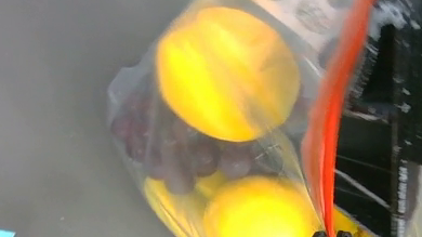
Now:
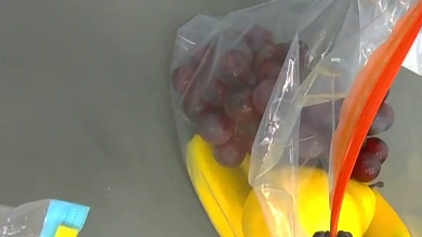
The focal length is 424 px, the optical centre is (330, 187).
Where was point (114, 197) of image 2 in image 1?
[68, 226]
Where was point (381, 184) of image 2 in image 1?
hidden
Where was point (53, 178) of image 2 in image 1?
[10, 213]
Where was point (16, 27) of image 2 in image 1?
out of view
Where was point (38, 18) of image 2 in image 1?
out of view
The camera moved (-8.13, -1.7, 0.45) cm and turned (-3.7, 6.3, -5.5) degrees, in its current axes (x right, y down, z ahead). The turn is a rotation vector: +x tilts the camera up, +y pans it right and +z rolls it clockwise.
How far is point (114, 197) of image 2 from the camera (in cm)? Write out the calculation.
In image 1: (68, 226)
Lens distortion: small
With the camera's turn undone = (68, 226) rotated by (3.7, -6.3, 5.5) degrees = (-2, 171)
Parallax in x = -2 − 114 = -116 px
Pixels from centre = -2 − 330 = -332 px
Depth = (focal length × move right − pixels from centre × move ahead) / parallax = (424 × (-8.13) − (-332) × 0.45) / (-116) = (-3447.12 − (-149.4)) / (-116) = -3297.72 / (-116) = 28.4 cm
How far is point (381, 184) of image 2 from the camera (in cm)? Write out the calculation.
In image 1: hidden, so can't triangulate
Estimated depth ≈ 37.9 cm
